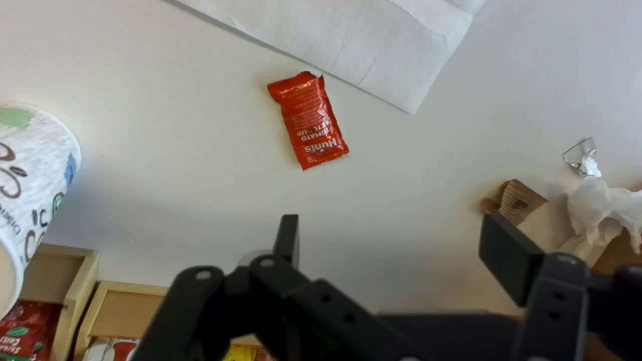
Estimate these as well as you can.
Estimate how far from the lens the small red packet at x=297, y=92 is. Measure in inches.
About 9.4 inches.
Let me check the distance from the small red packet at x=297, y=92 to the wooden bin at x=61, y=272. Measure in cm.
About 20.7 centimetres.
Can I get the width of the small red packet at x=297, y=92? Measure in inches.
About 1.3 inches.
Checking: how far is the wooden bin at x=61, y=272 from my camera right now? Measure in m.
About 0.257 metres.
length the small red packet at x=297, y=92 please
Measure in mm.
About 64 millimetres.
